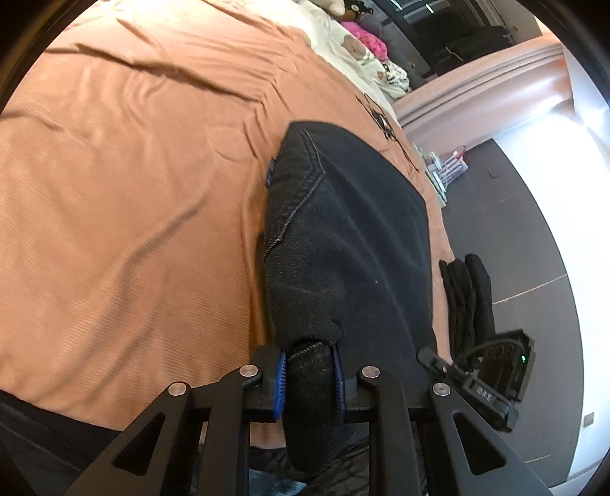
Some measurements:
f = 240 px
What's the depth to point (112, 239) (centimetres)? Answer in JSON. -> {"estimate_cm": 10.9}
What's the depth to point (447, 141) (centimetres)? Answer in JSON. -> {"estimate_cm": 137.0}
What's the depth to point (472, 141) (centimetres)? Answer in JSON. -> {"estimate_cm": 131.6}
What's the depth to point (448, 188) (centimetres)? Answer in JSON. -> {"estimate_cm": 157.4}
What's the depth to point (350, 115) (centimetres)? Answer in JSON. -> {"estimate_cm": 49.2}
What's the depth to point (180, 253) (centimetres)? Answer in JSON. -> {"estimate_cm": 14.1}
